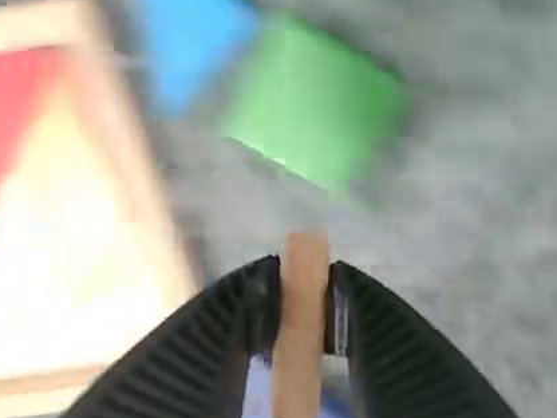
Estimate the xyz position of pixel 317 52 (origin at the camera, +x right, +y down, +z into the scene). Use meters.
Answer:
(0.010, -0.038, 0.146)

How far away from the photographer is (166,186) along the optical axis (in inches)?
6.62

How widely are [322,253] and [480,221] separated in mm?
64

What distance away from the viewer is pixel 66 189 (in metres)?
0.17

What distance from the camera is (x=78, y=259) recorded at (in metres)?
0.18

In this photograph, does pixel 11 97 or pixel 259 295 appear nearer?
pixel 259 295

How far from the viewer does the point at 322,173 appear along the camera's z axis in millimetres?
162

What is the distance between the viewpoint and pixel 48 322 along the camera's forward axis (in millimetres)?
198

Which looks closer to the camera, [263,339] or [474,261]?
[263,339]

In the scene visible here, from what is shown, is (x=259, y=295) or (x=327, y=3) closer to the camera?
(x=259, y=295)

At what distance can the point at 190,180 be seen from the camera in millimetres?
172

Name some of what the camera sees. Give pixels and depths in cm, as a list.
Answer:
- green square [316,99]: 15.3 cm

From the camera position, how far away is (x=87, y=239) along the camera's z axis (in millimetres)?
181

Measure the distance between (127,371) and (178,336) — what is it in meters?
0.01

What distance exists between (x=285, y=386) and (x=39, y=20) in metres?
0.10

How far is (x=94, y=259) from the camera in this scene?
184mm

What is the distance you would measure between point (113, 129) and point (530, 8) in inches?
4.24

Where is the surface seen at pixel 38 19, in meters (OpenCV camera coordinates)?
(-0.057, -0.045, 0.147)
